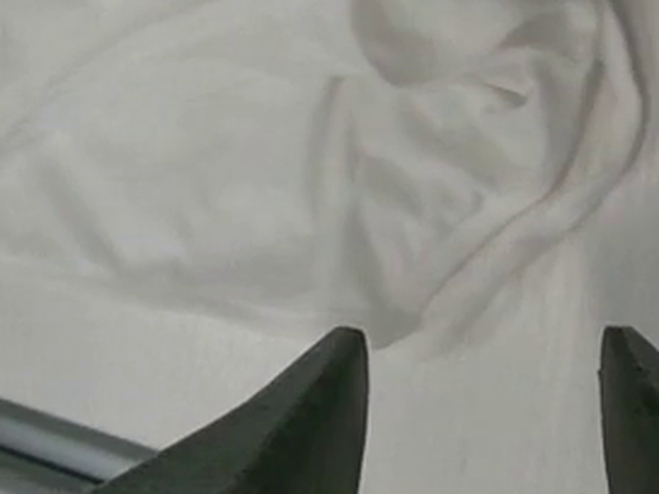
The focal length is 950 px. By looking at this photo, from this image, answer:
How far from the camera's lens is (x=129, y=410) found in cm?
29.9

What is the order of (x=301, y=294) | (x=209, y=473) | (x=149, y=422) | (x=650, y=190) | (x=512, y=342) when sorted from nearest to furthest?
(x=209, y=473), (x=650, y=190), (x=512, y=342), (x=301, y=294), (x=149, y=422)

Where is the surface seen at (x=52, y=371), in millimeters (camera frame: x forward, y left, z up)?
(311, 83, -38)

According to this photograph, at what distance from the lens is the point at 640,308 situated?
0.736 feet

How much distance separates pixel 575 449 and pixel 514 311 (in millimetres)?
38

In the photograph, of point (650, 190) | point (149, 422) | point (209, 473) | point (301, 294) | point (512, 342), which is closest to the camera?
point (209, 473)

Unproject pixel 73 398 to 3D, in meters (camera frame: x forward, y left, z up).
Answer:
(0.308, 0.076, -0.046)

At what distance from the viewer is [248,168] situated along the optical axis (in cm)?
27.0

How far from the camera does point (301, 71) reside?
257mm

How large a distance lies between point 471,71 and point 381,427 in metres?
0.101

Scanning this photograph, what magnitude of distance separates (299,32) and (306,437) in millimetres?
151

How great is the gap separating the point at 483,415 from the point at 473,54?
0.094 metres

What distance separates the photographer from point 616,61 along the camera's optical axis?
0.216 m

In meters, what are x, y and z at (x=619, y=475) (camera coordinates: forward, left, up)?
(0.116, -0.036, -0.029)

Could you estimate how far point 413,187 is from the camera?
248 millimetres

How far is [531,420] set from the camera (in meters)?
0.241

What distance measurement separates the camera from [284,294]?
270 mm

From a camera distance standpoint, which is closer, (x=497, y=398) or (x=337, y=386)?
(x=337, y=386)

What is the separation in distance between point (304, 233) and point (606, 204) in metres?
0.084

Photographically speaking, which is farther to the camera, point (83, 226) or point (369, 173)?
point (83, 226)

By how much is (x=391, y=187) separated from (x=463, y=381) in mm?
54

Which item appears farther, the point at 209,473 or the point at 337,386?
the point at 337,386

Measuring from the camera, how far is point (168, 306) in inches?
11.27
